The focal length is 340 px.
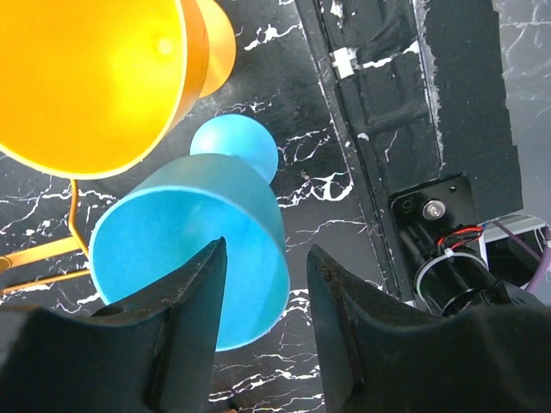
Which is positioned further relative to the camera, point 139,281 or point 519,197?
point 519,197

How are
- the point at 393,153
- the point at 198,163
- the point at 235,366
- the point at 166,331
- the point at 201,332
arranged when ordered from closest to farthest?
1. the point at 166,331
2. the point at 201,332
3. the point at 198,163
4. the point at 393,153
5. the point at 235,366

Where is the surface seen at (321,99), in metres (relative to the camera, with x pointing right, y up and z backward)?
(0.041, 0.086, -0.265)

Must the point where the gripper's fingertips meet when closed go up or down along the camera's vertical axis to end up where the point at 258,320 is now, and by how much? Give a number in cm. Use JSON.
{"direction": "down", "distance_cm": 3.3}

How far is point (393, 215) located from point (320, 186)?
0.075m

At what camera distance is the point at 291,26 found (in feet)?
0.797

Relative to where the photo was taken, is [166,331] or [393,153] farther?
[393,153]

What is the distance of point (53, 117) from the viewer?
0.138 meters

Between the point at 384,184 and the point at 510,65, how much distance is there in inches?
4.97

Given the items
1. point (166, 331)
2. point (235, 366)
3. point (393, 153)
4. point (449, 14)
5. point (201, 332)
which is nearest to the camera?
point (166, 331)

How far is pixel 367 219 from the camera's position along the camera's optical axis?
0.311 meters

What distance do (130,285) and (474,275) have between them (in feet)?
0.855

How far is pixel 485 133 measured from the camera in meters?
0.274

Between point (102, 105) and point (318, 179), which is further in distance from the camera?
point (318, 179)

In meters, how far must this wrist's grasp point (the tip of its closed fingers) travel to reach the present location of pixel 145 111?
0.092

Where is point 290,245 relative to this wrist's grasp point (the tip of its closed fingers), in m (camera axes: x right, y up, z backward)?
(0.022, -0.016, -0.175)

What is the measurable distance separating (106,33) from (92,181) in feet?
0.537

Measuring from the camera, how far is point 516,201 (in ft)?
0.984

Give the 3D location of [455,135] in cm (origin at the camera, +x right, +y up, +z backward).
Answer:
(15.2, 6.0, -27.5)

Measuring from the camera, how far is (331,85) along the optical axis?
0.858 feet

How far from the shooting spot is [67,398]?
0.039 meters

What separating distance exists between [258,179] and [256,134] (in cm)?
11.7

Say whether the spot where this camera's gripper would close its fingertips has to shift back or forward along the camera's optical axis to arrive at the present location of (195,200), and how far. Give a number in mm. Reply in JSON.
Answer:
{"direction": "forward", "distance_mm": 70}

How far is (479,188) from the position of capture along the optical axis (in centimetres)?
29.5

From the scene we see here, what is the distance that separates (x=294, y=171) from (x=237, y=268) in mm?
122

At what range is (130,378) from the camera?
2.17 inches

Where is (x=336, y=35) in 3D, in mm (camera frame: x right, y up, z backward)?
(49, 127, -247)
